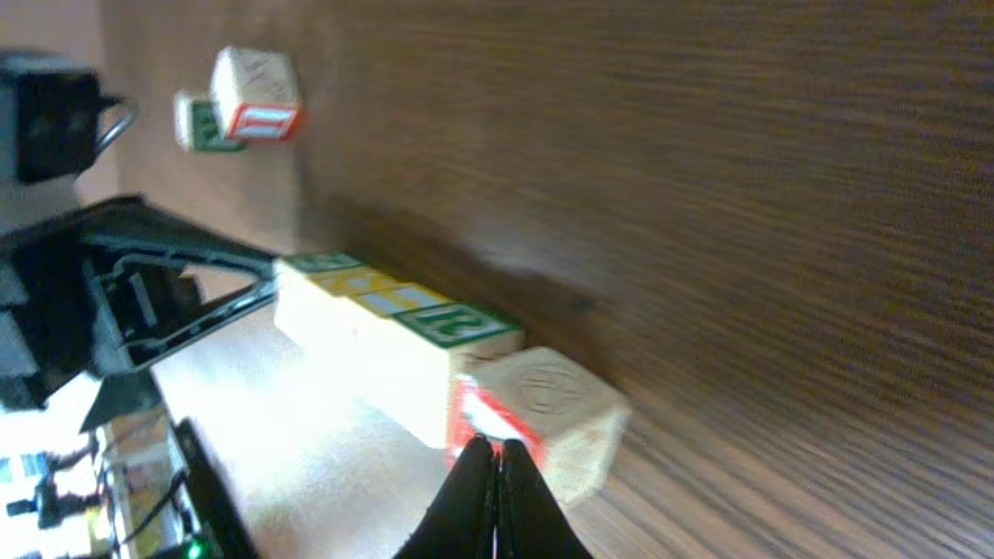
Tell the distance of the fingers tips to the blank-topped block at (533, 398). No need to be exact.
3 cm
